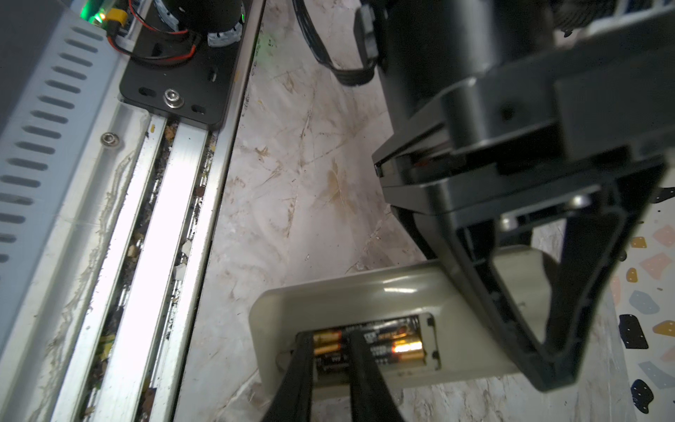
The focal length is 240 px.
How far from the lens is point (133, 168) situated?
0.576 feet

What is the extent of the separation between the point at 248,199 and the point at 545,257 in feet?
0.637

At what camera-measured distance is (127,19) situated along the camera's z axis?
0.629 ft

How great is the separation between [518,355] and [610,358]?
0.551 metres

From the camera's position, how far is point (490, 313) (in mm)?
87

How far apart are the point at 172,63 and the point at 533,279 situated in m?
0.269

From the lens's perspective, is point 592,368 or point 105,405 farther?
point 592,368

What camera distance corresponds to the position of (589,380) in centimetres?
36.9

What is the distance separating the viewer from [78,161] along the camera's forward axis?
161 mm

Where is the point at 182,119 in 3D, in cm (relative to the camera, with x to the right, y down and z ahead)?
(-12.0, -6.8, 19.2)

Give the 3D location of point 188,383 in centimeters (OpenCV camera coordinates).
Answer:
(-9.9, 11.3, 16.5)

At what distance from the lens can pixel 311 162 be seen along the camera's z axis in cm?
23.8

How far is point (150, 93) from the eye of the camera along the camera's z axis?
0.184m

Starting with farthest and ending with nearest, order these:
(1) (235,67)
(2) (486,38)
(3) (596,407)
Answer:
(3) (596,407)
(1) (235,67)
(2) (486,38)

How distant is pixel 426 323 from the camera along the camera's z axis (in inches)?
3.81

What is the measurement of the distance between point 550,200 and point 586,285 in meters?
0.038

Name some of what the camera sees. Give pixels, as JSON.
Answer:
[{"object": "remote", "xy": [365, 288]}]
